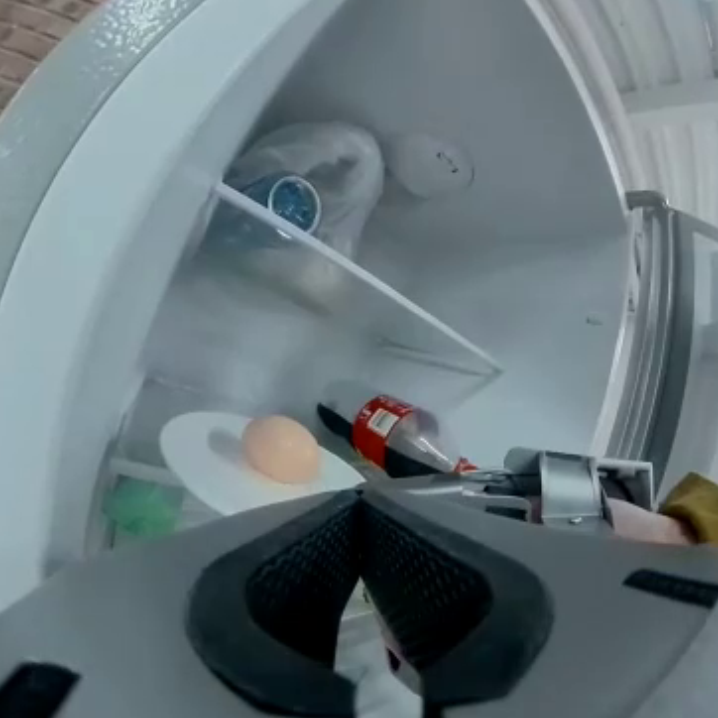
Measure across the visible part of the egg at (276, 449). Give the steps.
Real size ≈ 5.1 cm
Edge pixels: (242, 449), (318, 449)
Apparent size = 318 − 242 = 76 px
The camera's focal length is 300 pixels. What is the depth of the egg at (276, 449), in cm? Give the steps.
Depth = focal length × real size / apparent size = 300 × 5.1 / 76 = 20.1 cm
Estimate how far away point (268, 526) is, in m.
0.08
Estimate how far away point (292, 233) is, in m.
0.21
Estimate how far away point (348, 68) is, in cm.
24.7
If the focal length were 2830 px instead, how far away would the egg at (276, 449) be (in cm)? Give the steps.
Depth = focal length × real size / apparent size = 2830 × 5.1 / 76 = 189.9 cm
